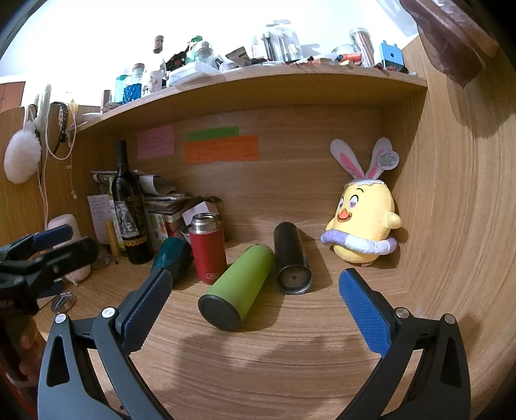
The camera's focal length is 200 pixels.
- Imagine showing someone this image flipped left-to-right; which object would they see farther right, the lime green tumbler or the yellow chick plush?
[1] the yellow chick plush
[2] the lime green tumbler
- [2]
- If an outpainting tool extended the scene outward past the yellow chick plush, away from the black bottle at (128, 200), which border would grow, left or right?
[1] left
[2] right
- [2]
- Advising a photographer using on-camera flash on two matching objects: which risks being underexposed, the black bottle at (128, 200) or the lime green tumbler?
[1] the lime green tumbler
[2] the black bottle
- [2]
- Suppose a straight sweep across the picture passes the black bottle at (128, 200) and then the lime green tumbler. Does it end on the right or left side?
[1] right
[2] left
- [1]
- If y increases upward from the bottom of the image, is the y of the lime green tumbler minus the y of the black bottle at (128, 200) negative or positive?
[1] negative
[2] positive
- [1]
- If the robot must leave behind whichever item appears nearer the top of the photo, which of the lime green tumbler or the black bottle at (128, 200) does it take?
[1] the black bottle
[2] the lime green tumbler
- [2]
